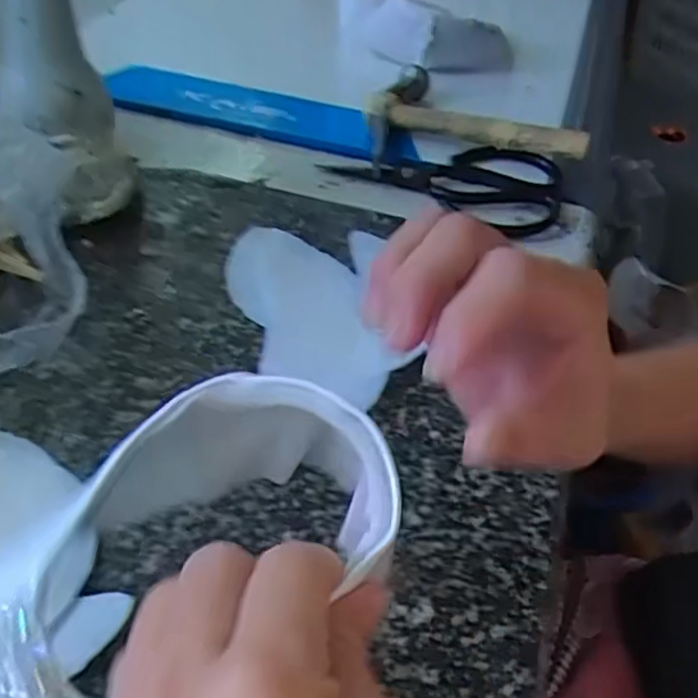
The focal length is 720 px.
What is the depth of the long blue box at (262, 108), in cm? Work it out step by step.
Edges: (104, 82), (415, 146)
True size ≈ 28.0 cm
Size in pixels = √((415 - 104)² + (146 - 82)²) = 318 px
Distance = focal length · true size / size in pixels = 720 · 28.0 / 318 = 63.4 cm
